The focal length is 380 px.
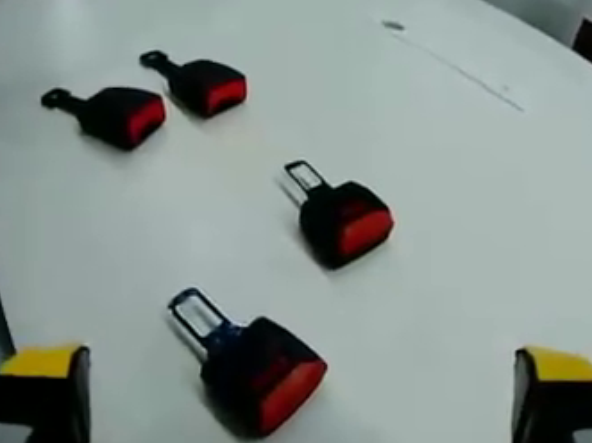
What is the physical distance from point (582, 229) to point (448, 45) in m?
0.392

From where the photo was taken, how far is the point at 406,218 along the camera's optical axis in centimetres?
27.7

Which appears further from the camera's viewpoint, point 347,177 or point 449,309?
point 347,177

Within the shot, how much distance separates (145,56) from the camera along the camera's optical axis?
15.14 inches

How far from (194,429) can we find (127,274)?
0.103 m

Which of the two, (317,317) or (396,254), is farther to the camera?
(396,254)

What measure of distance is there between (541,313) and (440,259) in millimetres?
93

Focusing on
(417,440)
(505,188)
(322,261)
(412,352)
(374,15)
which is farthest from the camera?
(374,15)

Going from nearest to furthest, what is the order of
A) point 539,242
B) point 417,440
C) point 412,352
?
1. point 417,440
2. point 412,352
3. point 539,242

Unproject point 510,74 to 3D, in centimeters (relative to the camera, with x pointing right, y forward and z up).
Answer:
(35.9, 51.8, 23.4)

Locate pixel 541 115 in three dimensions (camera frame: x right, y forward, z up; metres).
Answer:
(0.351, 0.442, 0.142)

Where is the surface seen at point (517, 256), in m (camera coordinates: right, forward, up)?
(0.178, 0.267, -0.032)

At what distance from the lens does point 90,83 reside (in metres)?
0.346

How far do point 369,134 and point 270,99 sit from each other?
0.337ft

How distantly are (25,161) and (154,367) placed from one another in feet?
0.704

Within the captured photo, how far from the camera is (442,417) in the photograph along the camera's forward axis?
0.600 ft

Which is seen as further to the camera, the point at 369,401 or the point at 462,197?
the point at 462,197

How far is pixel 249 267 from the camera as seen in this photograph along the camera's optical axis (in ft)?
0.764

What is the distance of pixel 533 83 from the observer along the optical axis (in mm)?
519

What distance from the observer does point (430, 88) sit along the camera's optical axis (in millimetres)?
425

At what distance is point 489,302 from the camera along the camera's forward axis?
0.775 feet

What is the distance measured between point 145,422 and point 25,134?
0.921 ft

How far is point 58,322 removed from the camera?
7.30 inches
